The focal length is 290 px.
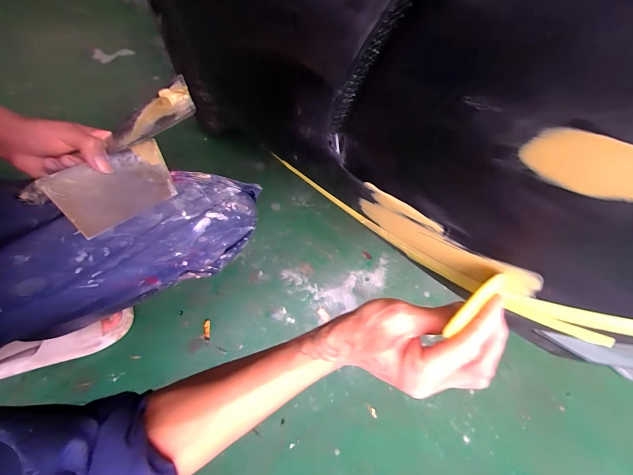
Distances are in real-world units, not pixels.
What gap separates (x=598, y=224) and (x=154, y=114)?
0.412 m

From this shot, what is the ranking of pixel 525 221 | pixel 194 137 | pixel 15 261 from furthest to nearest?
pixel 194 137, pixel 15 261, pixel 525 221

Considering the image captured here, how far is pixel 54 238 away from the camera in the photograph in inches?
12.72

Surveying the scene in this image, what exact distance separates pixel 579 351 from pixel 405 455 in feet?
1.159

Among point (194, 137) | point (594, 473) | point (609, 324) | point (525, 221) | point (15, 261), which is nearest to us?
point (525, 221)

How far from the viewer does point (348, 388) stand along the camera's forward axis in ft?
1.732

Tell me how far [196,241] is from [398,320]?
30.3cm

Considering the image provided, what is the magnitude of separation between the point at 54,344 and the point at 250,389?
49.3 cm

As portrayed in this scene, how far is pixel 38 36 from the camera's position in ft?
3.601

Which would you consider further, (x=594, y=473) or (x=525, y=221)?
(x=594, y=473)

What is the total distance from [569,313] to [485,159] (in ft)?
0.492

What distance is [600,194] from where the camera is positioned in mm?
137

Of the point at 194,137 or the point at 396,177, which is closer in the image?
the point at 396,177

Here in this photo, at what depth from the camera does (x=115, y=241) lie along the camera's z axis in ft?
1.170

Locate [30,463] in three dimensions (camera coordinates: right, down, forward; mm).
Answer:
(-183, 145, 186)

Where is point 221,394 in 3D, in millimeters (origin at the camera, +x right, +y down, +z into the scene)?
(-82, 137, 252)

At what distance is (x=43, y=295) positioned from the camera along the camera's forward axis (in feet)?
1.036

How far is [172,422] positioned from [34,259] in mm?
232

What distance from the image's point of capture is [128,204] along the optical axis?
337 mm

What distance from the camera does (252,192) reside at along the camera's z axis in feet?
1.597

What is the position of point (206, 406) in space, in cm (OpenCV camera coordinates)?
(-9.4, 14.4, 24.8)

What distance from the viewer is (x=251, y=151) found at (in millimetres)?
810
